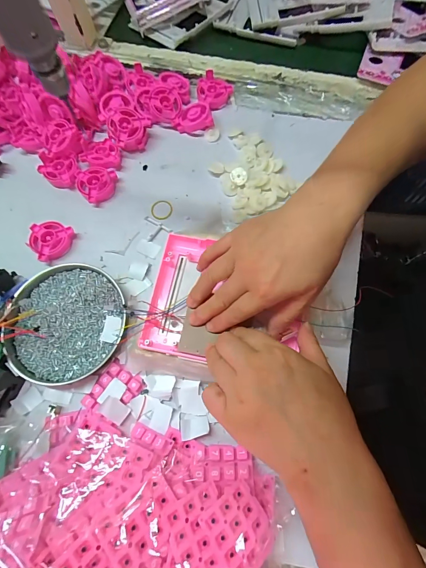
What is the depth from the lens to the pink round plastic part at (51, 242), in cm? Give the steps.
Edge pixels: (28, 237), (75, 237)
Actual span parallel to the image plane ≈ 6.2 cm
Span in pixels = 75 - 28 = 47 px
Focal length ≈ 290 px
Depth = focal length × actual span / span in pixels = 290 × 6.2 / 47 = 38.3 cm
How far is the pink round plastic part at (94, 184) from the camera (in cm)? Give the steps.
Edge pixels: (75, 185), (116, 185)
Actual span parallel to the image plane ≈ 5.7 cm
Span in pixels = 116 - 75 = 41 px
Depth = focal length × actual span / span in pixels = 290 × 5.7 / 41 = 40.3 cm
